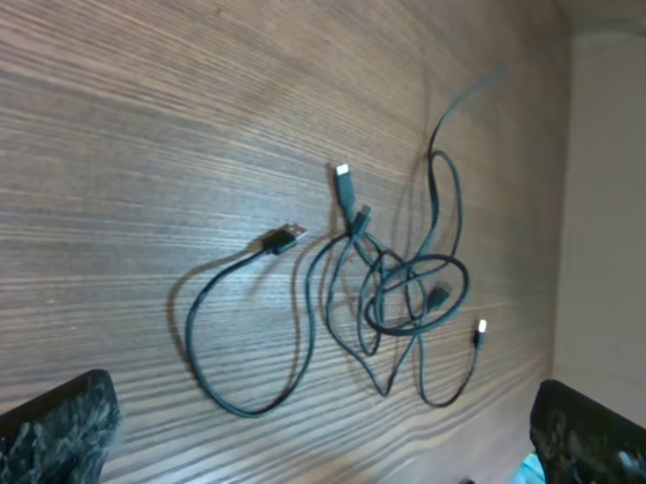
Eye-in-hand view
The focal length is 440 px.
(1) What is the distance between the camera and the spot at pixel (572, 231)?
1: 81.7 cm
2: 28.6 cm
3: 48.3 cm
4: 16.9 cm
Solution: 1
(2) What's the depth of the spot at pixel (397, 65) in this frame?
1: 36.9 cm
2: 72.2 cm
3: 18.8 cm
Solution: 1
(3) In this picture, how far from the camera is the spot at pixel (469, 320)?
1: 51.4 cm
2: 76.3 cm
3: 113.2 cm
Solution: 1
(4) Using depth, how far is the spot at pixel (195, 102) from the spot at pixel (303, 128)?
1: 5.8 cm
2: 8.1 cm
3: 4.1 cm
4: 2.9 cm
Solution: 2
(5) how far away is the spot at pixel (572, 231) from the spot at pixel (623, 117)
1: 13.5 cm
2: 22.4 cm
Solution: 2
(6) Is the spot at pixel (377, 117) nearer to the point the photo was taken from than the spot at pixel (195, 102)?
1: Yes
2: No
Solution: 2
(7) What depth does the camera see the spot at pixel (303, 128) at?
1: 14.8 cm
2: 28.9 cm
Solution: 2
